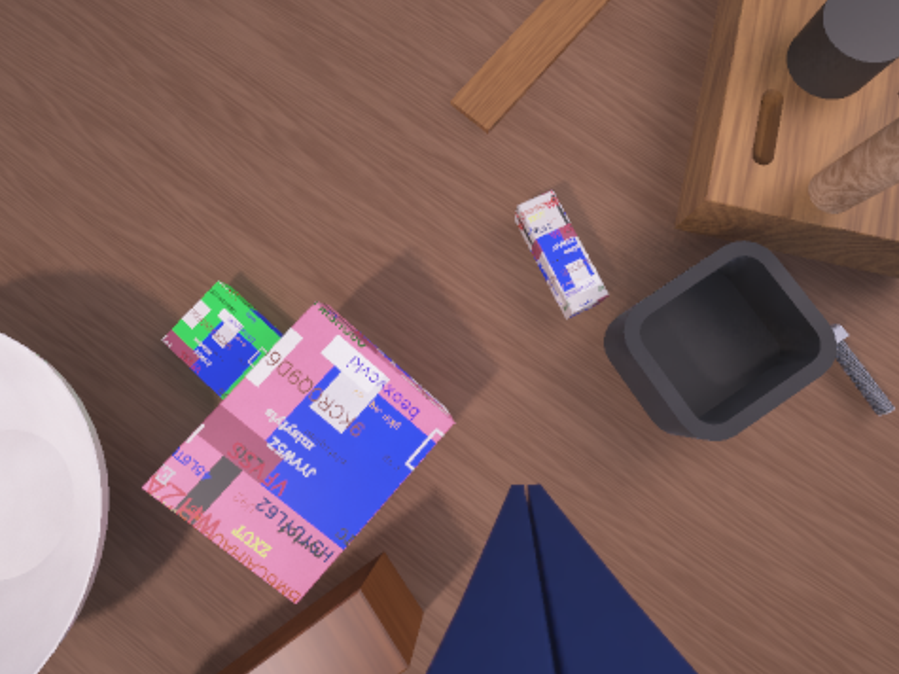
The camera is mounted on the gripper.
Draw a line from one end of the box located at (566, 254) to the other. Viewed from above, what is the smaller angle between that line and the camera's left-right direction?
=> 65°
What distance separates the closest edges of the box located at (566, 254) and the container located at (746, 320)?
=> 0.01 m
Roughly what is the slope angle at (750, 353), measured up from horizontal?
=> 0°
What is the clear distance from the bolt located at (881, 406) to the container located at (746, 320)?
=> 0.01 m
